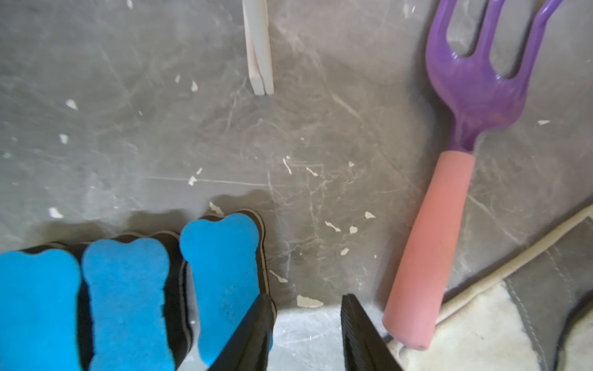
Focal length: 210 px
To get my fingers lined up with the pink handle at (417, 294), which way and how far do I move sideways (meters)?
Right by 0.062 m.
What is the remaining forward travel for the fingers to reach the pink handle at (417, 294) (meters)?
0.016 m.
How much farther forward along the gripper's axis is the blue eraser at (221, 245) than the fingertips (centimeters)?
1.8 cm.
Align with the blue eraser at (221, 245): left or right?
Left.
